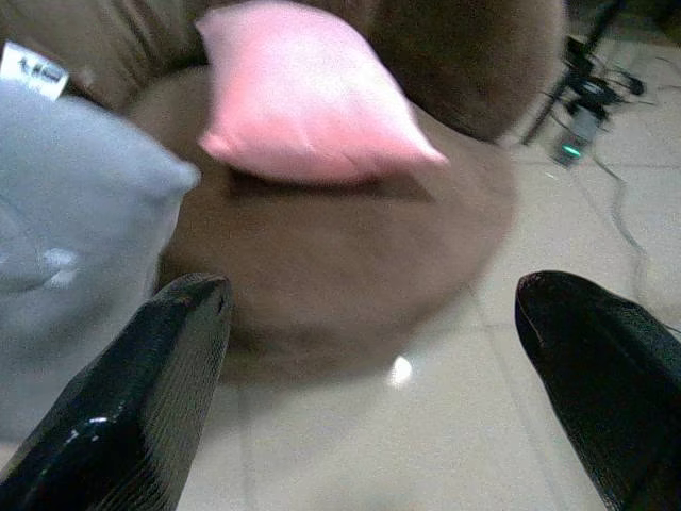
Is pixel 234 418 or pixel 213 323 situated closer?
pixel 213 323

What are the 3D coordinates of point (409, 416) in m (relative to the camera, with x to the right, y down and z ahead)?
(0.142, 0.331, 0.857)

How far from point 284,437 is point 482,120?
68.6 centimetres

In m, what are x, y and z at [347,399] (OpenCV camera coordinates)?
(0.020, 0.297, 0.858)

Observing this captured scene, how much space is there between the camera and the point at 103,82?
598mm

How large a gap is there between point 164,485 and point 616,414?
2.84 inches

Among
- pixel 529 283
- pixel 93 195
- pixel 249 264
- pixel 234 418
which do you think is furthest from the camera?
pixel 234 418

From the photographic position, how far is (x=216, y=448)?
30.31 inches

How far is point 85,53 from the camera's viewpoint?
0.563 m

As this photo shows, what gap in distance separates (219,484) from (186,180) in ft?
2.053

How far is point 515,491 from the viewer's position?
807 mm

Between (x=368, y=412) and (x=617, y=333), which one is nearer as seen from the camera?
(x=617, y=333)

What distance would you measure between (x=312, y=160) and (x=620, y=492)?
1.574 ft

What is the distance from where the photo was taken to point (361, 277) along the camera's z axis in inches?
22.43

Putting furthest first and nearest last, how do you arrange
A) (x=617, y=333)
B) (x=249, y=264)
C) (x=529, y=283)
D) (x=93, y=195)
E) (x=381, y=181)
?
(x=381, y=181) > (x=249, y=264) > (x=93, y=195) > (x=529, y=283) > (x=617, y=333)

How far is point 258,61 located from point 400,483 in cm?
73.5

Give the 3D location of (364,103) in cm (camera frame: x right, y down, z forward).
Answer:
(3.3, -17.8, 52.7)

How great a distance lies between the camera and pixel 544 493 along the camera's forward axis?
0.812 meters

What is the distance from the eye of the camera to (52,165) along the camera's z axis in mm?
275

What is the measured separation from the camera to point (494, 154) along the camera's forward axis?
0.804 metres

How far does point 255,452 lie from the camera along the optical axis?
2.553 ft

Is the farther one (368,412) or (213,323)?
(368,412)
